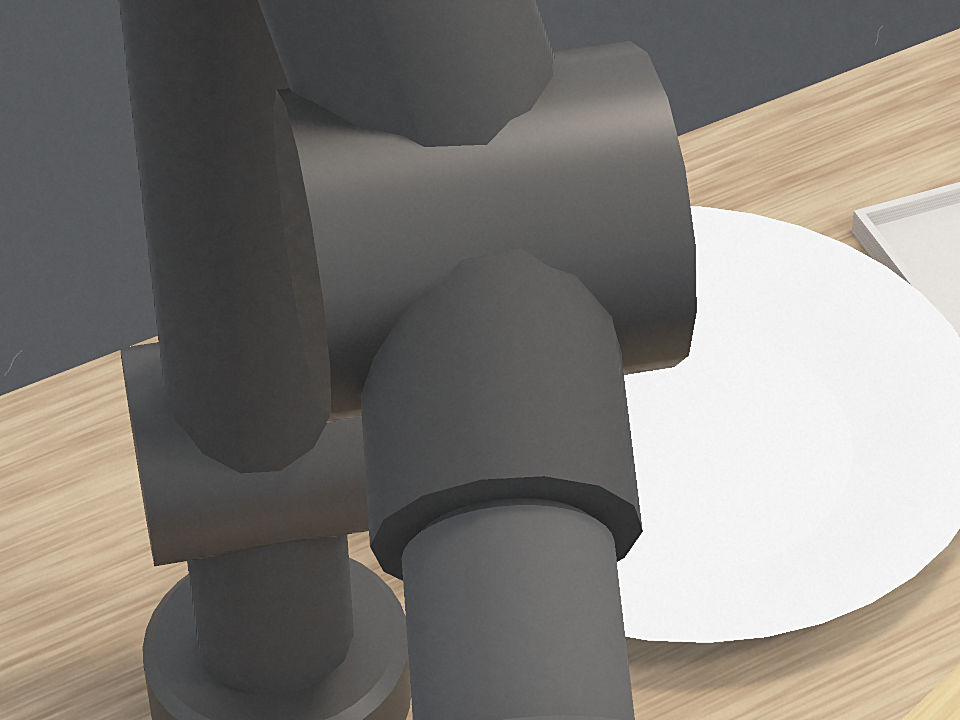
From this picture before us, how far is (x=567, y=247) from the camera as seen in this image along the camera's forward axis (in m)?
0.493

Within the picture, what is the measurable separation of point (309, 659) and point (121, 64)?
1.414 metres

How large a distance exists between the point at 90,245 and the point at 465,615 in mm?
1579

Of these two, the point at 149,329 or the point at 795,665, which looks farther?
the point at 149,329

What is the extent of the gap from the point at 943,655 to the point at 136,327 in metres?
1.136

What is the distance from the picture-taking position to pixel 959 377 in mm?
958

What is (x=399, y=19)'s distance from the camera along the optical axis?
1.597 feet

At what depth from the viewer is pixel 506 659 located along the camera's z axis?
1.493 ft

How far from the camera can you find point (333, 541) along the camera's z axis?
803 mm

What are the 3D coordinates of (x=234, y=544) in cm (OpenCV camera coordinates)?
(-7.4, 5.6, 77.3)

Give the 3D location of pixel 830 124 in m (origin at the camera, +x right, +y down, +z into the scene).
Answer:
(0.151, -0.101, 1.103)

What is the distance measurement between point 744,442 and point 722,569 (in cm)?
6.5

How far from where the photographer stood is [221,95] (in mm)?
610

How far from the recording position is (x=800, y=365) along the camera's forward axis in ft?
3.243

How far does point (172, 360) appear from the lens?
72.4 cm

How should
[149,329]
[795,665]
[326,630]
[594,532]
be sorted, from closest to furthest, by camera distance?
[594,532] < [326,630] < [795,665] < [149,329]

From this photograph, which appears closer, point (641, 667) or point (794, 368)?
point (641, 667)

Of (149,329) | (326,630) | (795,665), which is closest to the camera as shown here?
(326,630)

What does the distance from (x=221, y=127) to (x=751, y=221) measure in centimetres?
43.7

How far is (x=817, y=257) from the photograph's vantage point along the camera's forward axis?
1.010 meters

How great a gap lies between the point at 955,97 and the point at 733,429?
23.5 cm

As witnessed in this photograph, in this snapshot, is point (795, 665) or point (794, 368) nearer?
point (795, 665)

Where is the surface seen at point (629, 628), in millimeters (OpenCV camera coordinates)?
(51, 91, 869)
